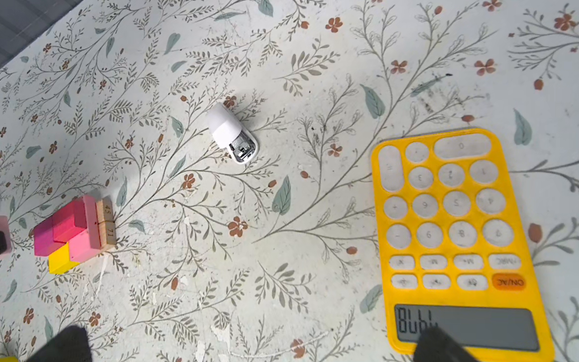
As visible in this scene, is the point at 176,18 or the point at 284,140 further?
the point at 176,18

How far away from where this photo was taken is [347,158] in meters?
0.292

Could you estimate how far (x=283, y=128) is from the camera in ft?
1.048

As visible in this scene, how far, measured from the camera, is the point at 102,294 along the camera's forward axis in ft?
1.116

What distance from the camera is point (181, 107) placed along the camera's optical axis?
370 mm

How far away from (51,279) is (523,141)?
47.3 cm

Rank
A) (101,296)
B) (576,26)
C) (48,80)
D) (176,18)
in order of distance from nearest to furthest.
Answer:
(576,26) < (101,296) < (176,18) < (48,80)

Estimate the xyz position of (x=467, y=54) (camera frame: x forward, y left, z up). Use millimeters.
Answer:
(281, -142, 97)

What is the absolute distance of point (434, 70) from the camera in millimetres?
286

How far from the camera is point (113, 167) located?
381 mm

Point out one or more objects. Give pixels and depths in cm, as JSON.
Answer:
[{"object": "yellow calculator", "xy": [459, 244], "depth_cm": 23.6}]

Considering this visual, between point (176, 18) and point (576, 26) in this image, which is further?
point (176, 18)

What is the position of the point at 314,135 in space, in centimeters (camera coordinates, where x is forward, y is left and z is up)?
(30.7, -2.1, 4.0)

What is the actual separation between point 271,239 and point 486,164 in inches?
6.66

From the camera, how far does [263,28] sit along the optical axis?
0.359 metres

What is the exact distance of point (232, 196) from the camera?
31.9 cm

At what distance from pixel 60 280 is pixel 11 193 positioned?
17.4 centimetres

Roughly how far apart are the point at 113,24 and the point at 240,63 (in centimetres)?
25.0
